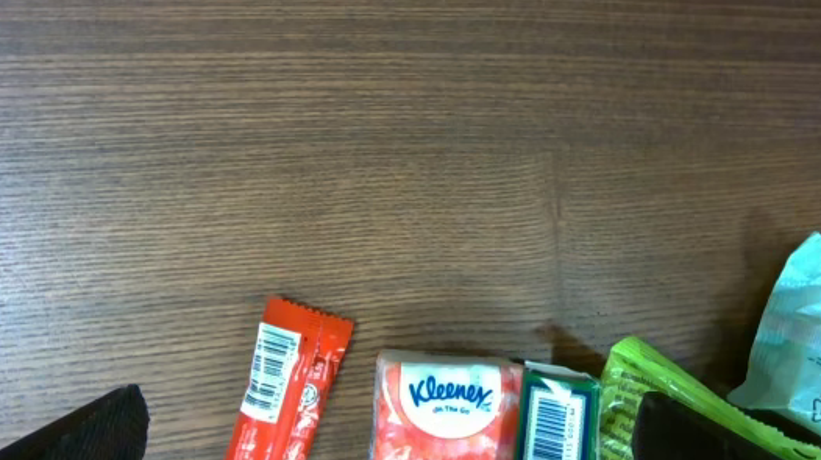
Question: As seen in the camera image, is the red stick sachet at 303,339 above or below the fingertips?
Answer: The red stick sachet at 303,339 appears above the fingertips in the camera image.

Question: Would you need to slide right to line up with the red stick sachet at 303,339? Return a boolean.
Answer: false

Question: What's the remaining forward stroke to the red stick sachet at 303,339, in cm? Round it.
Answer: 8cm ahead.

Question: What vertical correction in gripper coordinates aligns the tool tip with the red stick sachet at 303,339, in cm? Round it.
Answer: It's 4cm down.

